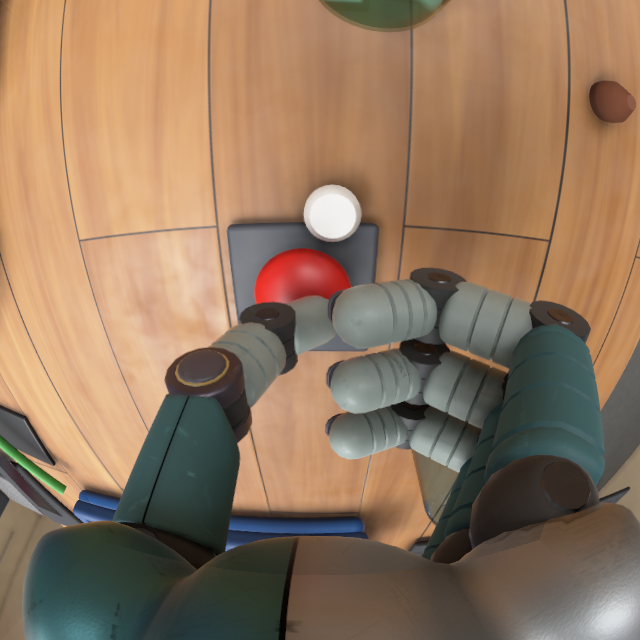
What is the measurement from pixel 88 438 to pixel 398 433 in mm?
427

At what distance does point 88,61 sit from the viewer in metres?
0.142

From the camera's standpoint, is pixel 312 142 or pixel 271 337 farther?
pixel 312 142

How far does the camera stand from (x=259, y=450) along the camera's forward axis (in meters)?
0.340

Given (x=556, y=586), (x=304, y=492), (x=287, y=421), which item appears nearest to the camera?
(x=556, y=586)

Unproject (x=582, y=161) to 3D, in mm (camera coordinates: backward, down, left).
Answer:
(-177, -126, -209)

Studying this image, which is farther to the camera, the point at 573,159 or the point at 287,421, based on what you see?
the point at 287,421

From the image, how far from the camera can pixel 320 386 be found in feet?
0.946

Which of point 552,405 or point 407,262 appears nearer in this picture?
point 552,405

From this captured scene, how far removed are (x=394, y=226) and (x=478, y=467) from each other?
166 mm

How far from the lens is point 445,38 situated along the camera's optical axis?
14.4 cm

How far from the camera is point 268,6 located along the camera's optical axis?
136 mm

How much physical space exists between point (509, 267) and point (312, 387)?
0.199m

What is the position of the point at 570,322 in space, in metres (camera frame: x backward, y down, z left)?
(-0.096, 0.001, -0.094)

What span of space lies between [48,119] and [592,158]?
1.444ft

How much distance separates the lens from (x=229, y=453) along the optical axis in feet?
0.344

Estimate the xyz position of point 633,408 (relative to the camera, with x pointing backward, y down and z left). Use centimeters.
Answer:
(-147.6, 62.7, -222.2)

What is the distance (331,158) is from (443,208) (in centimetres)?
8.4

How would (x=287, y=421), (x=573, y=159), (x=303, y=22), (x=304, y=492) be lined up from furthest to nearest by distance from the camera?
(x=304, y=492)
(x=287, y=421)
(x=573, y=159)
(x=303, y=22)

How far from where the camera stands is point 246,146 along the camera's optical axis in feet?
0.614

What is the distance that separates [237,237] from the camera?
0.210 metres

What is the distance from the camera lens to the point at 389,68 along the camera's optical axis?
0.159m

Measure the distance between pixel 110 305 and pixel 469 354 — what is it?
1.063 ft
